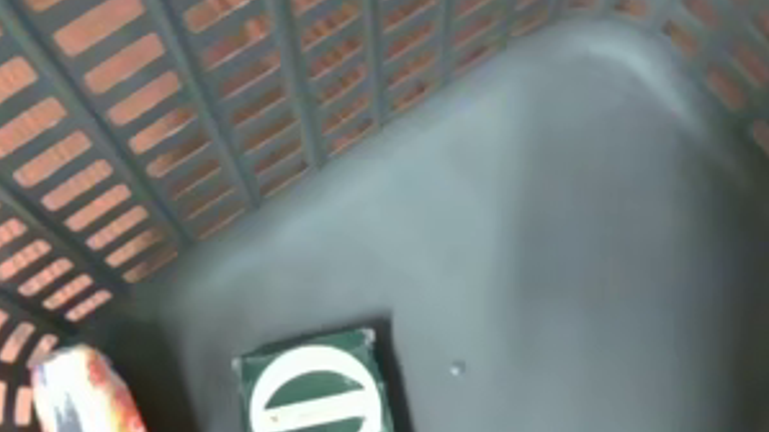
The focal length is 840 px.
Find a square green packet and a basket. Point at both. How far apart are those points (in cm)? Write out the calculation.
Square green packet: at (317, 410), depth ≈ 36.2 cm
Basket: at (734, 32), depth ≈ 38.2 cm
Offset across the image ≈ 25.5 cm
Depth offset = 38.2 − 36.2 = 2.0 cm
Total distance = √(offset across the image² + depth offset²) = √(25.5² + 2.0²) = 25.6 cm
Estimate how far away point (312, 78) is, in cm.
32.9
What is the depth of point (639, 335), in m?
0.394
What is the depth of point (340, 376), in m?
0.365
